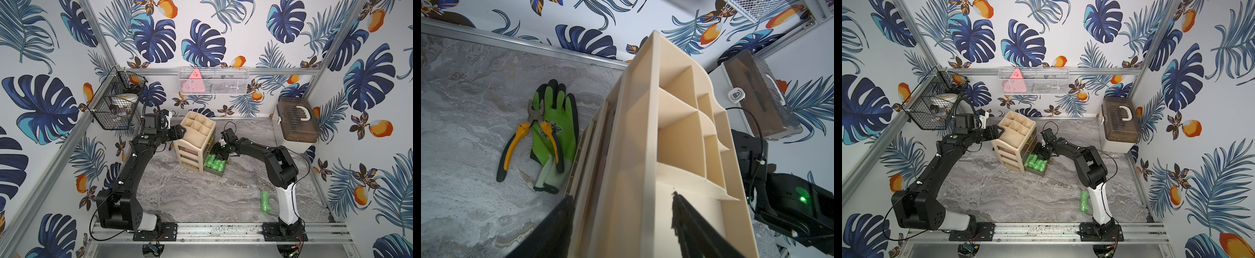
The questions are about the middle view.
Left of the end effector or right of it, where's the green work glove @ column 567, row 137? left
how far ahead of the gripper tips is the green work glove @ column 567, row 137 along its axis 215 millimetres
